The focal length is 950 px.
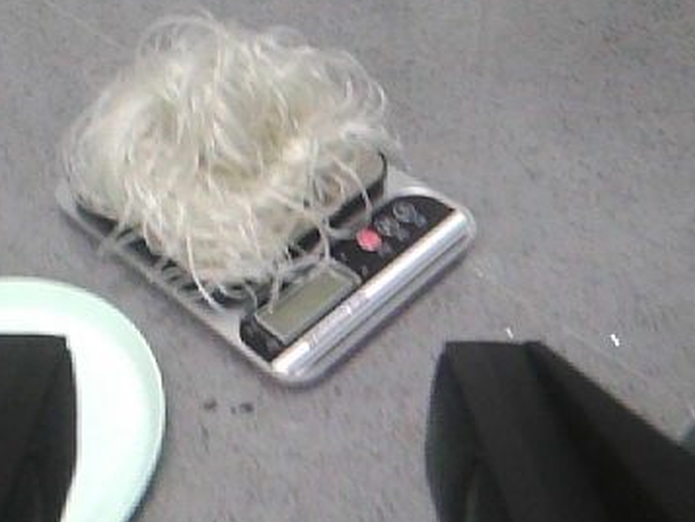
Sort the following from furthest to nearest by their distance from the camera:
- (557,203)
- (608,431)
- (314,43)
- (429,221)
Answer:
1. (314,43)
2. (557,203)
3. (429,221)
4. (608,431)

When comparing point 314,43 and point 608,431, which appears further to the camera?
point 314,43

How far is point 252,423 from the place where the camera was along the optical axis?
450mm

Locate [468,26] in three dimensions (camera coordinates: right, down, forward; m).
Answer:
(0.085, -0.166, 0.675)

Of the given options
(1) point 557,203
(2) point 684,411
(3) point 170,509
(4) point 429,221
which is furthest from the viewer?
(1) point 557,203

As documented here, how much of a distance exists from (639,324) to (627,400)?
0.153ft

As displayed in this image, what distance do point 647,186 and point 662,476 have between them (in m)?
0.496

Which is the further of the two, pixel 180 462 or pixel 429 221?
pixel 429 221

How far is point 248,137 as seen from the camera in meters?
0.460

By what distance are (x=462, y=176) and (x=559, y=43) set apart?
15.3 cm

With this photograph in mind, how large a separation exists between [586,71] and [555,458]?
0.573m

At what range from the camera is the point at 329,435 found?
1.465 ft

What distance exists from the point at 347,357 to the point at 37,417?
0.384 meters

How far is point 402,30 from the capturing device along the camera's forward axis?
0.675m

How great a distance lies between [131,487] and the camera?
0.413m

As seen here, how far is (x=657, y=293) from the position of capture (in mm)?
503

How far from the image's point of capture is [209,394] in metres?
0.461

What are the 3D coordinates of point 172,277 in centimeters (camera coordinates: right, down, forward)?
(-8.9, 0.9, 48.4)

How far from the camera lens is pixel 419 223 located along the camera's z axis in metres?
0.509

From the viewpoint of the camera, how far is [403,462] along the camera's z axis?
1.432ft

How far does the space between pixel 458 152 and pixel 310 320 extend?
0.564 ft

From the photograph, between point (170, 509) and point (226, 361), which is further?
point (226, 361)

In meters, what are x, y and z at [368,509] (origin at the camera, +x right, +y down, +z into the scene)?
(0.008, 0.105, 0.421)
